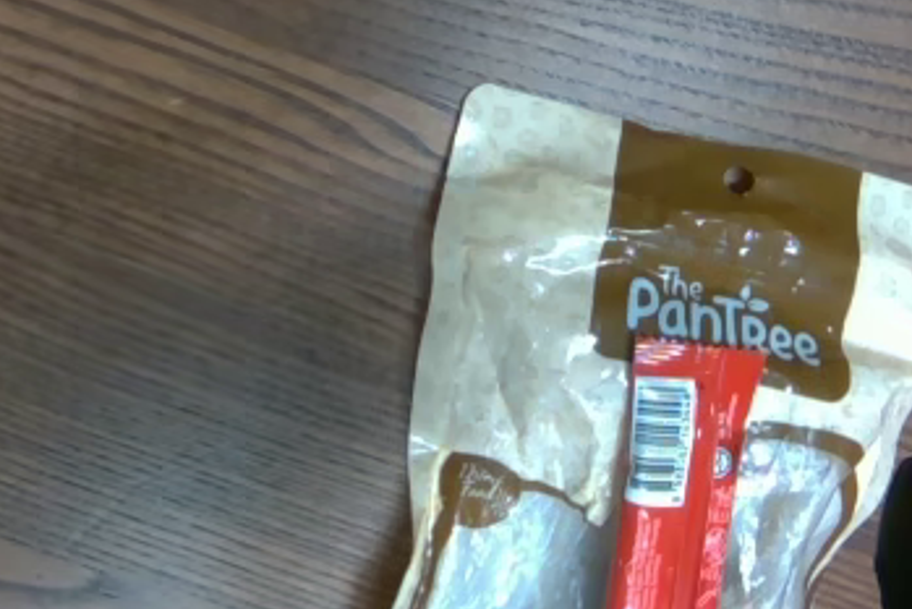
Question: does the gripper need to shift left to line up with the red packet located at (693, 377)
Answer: no

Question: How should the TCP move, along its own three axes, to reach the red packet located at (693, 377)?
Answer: 71 millimeters to the right, 60 millimeters down, 102 millimeters forward

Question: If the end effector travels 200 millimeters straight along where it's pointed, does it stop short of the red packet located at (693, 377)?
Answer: no

